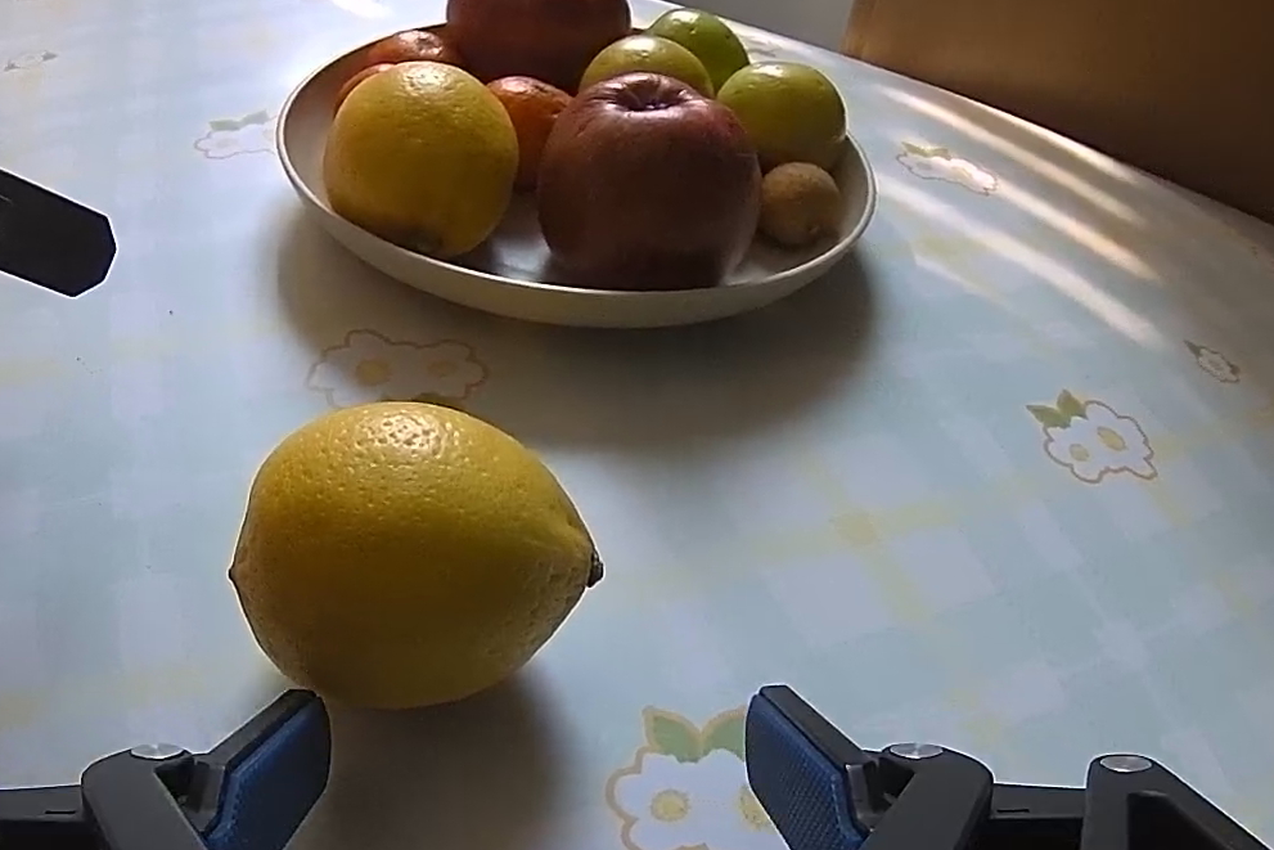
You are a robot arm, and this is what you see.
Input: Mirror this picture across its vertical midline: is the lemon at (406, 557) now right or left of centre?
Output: right
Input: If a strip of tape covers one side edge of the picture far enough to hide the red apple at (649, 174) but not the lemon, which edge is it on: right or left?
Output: right
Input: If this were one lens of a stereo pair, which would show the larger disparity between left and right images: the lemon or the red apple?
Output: the lemon
